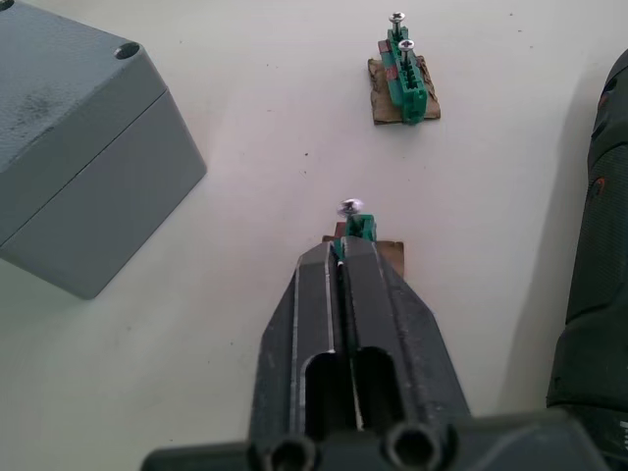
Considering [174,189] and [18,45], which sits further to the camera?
[174,189]

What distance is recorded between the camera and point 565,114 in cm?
16.0

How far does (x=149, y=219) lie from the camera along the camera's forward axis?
0.460 feet

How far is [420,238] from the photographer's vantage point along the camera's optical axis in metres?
0.132

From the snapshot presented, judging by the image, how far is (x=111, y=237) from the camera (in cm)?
12.8

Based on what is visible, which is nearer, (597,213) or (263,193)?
(597,213)

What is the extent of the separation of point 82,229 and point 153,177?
0.029 meters

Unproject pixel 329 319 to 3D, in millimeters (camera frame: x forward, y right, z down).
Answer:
(67, 3, 14)

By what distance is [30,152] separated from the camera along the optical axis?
3.70 inches

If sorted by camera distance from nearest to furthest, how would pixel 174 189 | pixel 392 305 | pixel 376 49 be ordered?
pixel 392 305, pixel 174 189, pixel 376 49

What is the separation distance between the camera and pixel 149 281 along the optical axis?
132 mm

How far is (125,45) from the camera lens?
0.110 m

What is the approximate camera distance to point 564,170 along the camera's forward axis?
145mm

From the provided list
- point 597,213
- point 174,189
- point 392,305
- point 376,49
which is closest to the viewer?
point 392,305

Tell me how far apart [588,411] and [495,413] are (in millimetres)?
30

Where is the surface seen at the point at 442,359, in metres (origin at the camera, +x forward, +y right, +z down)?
(0.062, 0.021, 0.020)

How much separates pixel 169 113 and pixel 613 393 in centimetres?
14.0

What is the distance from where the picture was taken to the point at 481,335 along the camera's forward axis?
0.378 feet

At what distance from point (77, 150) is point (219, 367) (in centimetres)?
7.3

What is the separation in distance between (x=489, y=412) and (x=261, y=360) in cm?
7.4

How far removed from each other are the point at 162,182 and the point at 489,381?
124 millimetres

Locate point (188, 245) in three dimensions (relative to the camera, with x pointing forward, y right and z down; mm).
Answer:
(139, -44, 4)

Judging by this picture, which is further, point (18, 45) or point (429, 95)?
point (429, 95)
